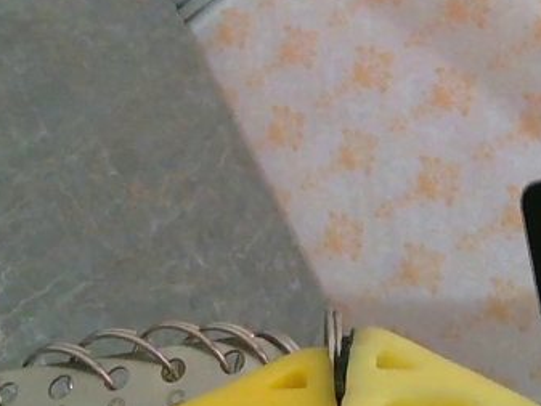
Prompt: Which is at a greater distance from the camera, the spot at pixel (252, 113) or the spot at pixel (527, 308)? Answer in JSON.
Response: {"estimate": "spot at pixel (252, 113)"}

Prompt: Say the depth of the spot at pixel (116, 84). (Unit: centimeters) Answer in JSON.
Response: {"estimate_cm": 57.0}

Prompt: Going by depth from the camera, is the spot at pixel (268, 374) the nearer one relative to the spot at pixel (121, 32)? Answer in JSON.
Response: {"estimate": true}

Prompt: is the spot at pixel (384, 108) closer than 90cm to the camera
Answer in JSON.
Response: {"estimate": true}

Prompt: Can you tell how far the spot at pixel (386, 167) is from the camera (centimeters)? Answer in JSON.
Response: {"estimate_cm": 67.7}

